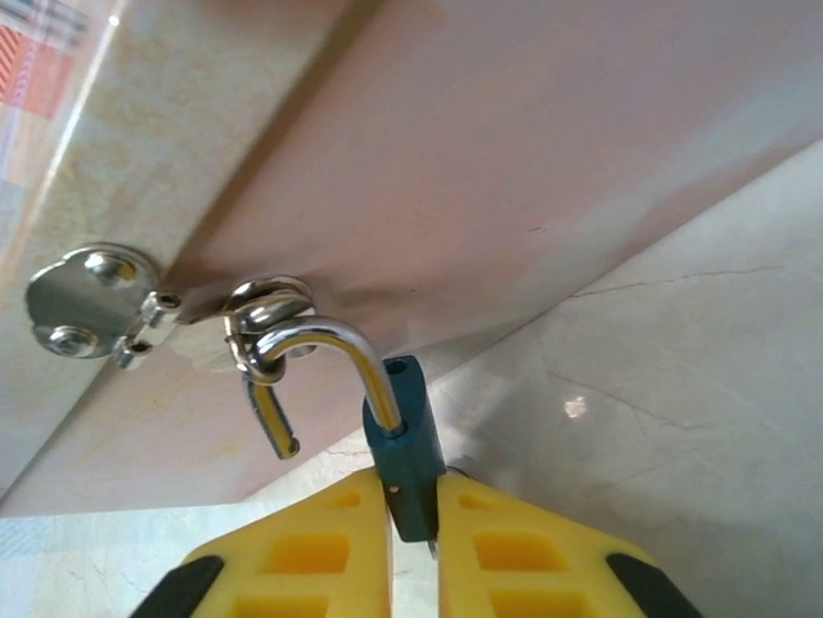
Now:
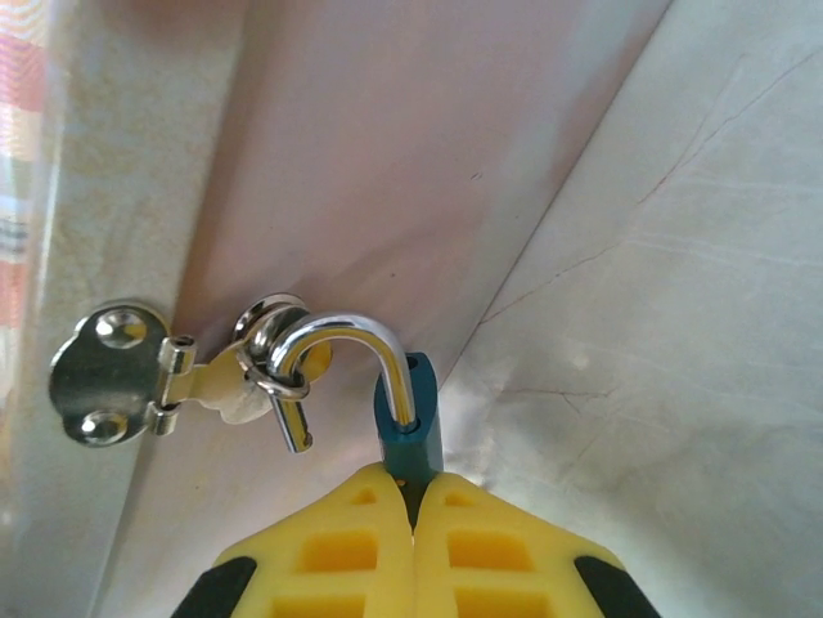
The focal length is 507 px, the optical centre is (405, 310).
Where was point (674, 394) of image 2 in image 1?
[776, 460]
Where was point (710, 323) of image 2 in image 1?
out of view
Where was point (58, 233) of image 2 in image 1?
moved
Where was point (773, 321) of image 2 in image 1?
out of view
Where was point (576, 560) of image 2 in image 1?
on the gripper
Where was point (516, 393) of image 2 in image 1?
[577, 386]
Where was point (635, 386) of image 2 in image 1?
[729, 433]
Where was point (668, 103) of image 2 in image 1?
out of view
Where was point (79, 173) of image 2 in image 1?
moved
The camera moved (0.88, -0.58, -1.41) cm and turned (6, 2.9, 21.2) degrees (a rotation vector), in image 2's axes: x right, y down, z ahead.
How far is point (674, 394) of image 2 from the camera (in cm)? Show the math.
Match in image 1: (776, 460)
Lens distortion: small
Without the rotation = (776, 460) rotated by (-6, -2.9, -21.2) degrees = (784, 372)
Disparity in x = 784 - 674 = 110 px
Pixels from centre = 784 - 405 = 379 px
Depth = (focal length * move right - pixels from centre * move ahead) / disparity = (507 * 0.88 - 379 * (-1.41)) / 110 = (446.16 - (-534.39)) / 110 = 980.55 / 110 = 8.9 cm
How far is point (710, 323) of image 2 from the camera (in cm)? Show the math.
Match in image 1: out of view, so can't triangulate
Depth ≈ 8.4 cm
